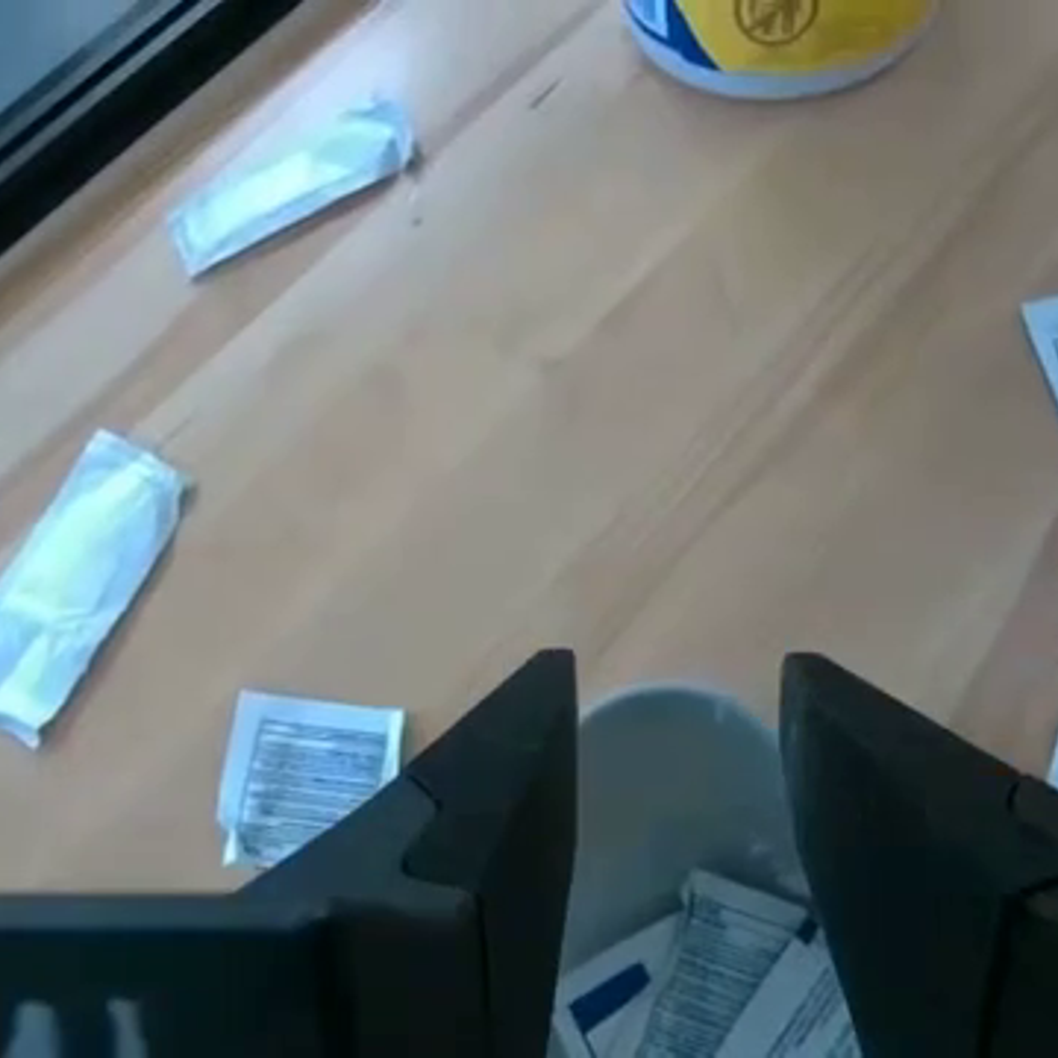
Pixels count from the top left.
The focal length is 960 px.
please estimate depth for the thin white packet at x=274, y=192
That's 316 millimetres.
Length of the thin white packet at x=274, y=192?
Looks like 88 millimetres.
